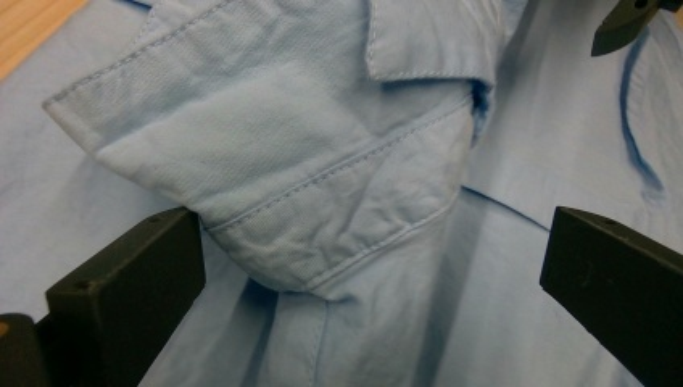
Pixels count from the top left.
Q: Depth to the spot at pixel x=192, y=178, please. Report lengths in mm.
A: 87
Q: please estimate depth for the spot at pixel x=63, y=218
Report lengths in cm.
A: 13.8
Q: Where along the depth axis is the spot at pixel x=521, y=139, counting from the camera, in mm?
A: 160
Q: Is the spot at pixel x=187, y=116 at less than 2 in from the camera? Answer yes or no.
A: No.
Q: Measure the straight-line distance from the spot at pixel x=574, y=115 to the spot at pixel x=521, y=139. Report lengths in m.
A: 0.033
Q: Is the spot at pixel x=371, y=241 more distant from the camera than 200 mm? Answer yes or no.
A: No.
